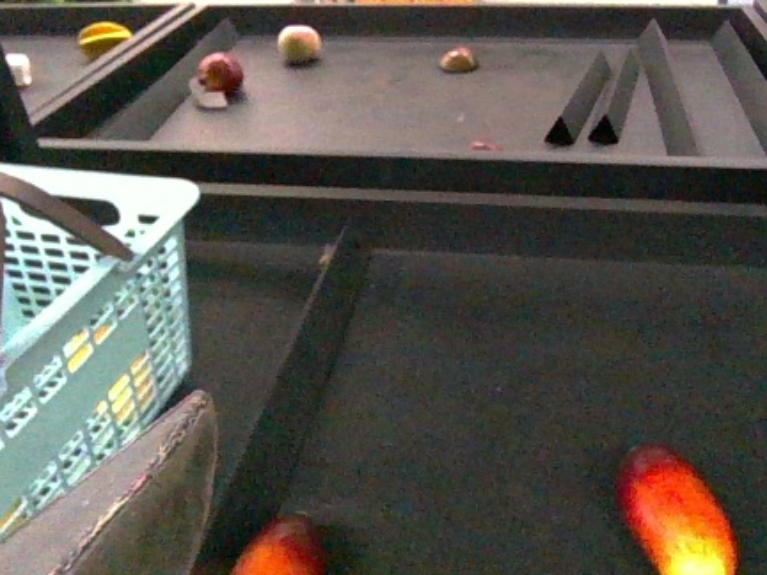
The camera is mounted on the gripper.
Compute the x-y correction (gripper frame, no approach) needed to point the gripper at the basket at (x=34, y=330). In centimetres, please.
left 26.0 cm, down 17.8 cm
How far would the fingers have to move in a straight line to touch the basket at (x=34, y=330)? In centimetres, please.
around 41.6 cm
